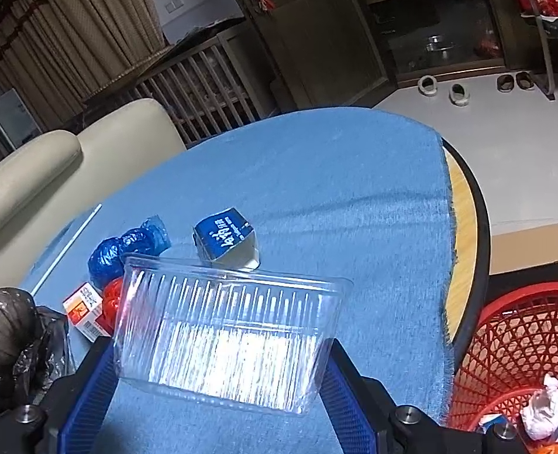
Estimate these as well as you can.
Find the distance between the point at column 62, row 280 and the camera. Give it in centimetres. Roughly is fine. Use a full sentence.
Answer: The distance from the camera to the point at column 62, row 280 is 58 cm.
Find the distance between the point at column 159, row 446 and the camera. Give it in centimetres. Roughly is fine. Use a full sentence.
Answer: The distance from the camera to the point at column 159, row 446 is 24 cm.
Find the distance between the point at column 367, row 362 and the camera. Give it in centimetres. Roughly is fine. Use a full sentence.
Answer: The distance from the camera to the point at column 367, row 362 is 24 cm.
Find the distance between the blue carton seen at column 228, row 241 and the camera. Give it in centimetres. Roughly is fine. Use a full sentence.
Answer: The distance from the camera to the blue carton seen at column 228, row 241 is 38 cm.
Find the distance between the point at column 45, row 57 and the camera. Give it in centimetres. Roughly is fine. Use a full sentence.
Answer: The distance from the camera to the point at column 45, row 57 is 307 cm.
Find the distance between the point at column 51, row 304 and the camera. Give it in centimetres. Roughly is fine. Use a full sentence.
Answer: The distance from the camera to the point at column 51, row 304 is 52 cm.
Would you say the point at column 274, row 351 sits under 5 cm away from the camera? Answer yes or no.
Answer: no
